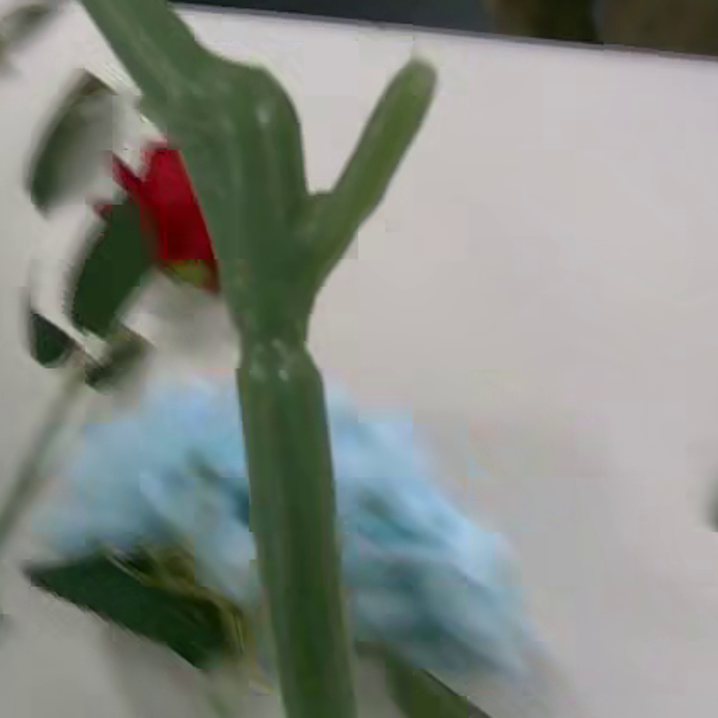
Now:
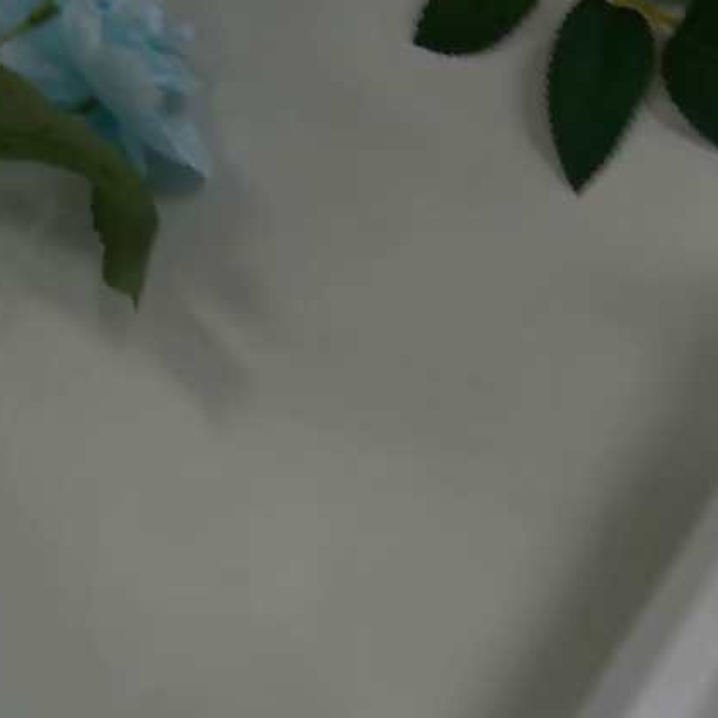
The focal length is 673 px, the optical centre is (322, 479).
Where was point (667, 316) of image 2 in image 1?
out of view
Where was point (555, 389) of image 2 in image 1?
out of view
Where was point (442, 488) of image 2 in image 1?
out of view
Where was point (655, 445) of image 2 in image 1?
out of view
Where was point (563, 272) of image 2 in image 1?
out of view
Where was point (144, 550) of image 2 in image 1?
out of view
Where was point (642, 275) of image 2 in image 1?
out of view
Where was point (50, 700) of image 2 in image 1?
out of view
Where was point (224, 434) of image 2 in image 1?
out of view
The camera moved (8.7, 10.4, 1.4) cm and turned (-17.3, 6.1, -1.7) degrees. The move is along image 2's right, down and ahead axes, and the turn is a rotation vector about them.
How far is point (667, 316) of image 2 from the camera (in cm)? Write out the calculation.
Same point in image 1: out of view, so can't triangulate
Depth ≈ 20.2 cm
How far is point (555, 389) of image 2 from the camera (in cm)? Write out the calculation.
Same point in image 1: out of view, so can't triangulate
Depth ≈ 20.7 cm
